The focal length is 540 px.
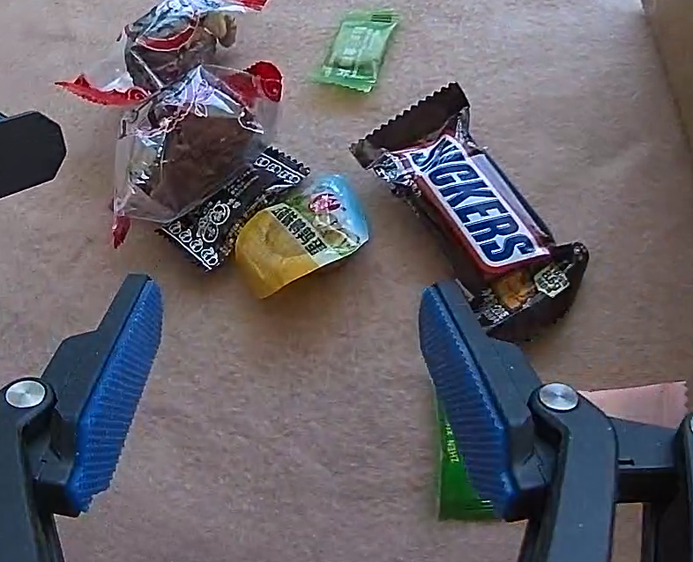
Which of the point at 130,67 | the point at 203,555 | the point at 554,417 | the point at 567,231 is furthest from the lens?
the point at 130,67

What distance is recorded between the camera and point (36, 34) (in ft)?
0.811

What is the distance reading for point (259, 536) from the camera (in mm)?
142

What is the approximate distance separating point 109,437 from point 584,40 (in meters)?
0.207

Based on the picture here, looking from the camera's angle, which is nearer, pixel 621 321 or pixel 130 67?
pixel 621 321

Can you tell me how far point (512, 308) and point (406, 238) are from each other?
0.139ft

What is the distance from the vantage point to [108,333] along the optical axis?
0.094 m

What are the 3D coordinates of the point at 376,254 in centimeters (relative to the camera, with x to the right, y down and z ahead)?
(0.9, -0.8, 17.0)

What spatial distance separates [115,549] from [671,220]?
20.1 cm

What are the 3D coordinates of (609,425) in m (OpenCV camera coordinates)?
(0.041, 0.025, 0.076)

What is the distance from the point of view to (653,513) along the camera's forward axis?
0.071 m

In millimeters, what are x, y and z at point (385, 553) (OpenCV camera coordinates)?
(12, 75, 135)

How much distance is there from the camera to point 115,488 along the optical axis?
0.152 meters

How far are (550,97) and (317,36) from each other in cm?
10.0

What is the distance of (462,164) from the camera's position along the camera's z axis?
15.5cm

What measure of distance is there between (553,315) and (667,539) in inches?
3.46

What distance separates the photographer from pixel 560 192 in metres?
0.167

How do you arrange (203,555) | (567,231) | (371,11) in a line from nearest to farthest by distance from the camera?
1. (203,555)
2. (567,231)
3. (371,11)

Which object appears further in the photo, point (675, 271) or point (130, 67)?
point (130, 67)

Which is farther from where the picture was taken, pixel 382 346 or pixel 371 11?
pixel 371 11

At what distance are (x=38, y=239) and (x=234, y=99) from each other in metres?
0.101

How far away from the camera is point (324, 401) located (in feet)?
0.512

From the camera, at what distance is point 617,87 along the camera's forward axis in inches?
6.92
